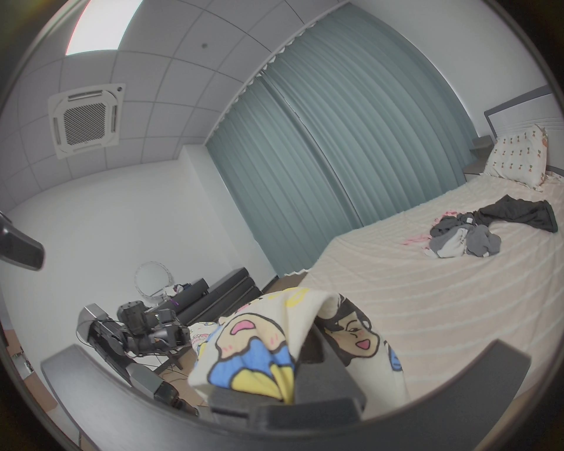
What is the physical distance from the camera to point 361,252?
0.983 meters

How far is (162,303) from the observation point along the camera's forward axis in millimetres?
1287

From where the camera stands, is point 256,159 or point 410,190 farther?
point 256,159

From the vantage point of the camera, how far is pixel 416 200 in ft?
4.097

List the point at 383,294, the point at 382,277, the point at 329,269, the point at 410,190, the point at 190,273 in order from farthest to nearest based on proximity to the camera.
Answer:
the point at 190,273, the point at 410,190, the point at 329,269, the point at 382,277, the point at 383,294

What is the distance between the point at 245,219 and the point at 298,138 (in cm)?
154.8

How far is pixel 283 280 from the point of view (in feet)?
8.087

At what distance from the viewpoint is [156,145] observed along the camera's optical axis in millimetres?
1813

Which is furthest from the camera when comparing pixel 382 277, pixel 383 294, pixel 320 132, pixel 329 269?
pixel 320 132

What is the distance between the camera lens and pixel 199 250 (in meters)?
2.177

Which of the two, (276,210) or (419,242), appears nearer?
(419,242)

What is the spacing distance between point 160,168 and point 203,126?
1047 mm

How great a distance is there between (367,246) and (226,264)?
83.67 inches

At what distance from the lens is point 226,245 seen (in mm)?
2356

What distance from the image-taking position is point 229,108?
2040 mm

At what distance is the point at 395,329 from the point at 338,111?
1.883m

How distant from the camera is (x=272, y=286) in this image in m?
2.430

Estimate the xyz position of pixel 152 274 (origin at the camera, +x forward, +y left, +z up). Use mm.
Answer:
(1593, 1713, -646)

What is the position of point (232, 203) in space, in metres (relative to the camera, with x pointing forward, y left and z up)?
(2.557, 0.858, 0.383)

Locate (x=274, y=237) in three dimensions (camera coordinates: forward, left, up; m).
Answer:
(2.397, 0.112, -0.180)

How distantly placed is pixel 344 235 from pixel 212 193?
208.3cm

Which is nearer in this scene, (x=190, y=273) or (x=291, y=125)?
(x=291, y=125)

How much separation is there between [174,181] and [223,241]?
1.386 metres
